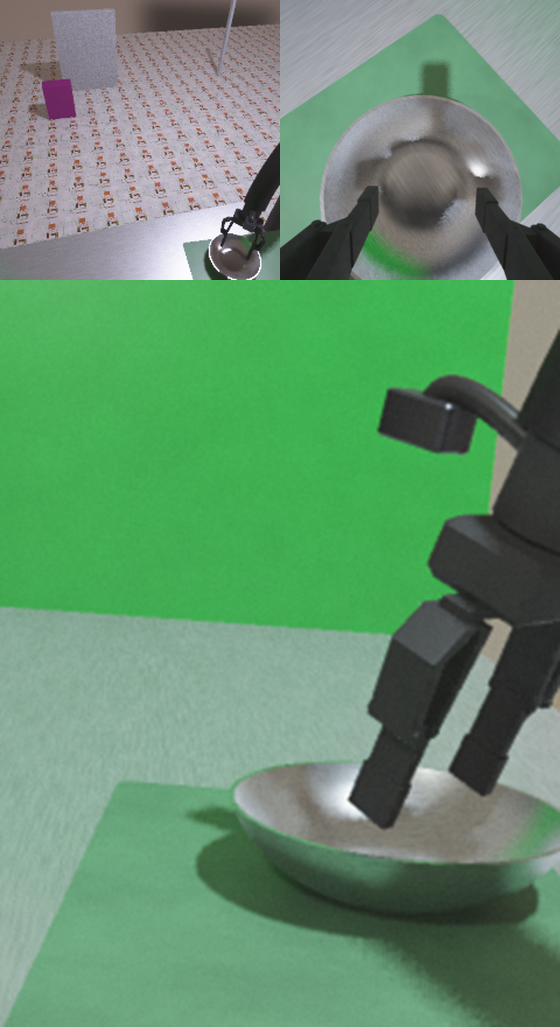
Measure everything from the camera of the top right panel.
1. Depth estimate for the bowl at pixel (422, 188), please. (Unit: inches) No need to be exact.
8 inches
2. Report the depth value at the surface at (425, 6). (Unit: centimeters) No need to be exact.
26 centimeters
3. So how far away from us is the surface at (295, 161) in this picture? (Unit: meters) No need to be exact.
0.22 meters
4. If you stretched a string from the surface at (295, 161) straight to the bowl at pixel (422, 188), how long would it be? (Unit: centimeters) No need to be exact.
14 centimeters
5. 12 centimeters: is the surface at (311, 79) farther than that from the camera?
yes
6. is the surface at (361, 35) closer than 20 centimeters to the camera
no
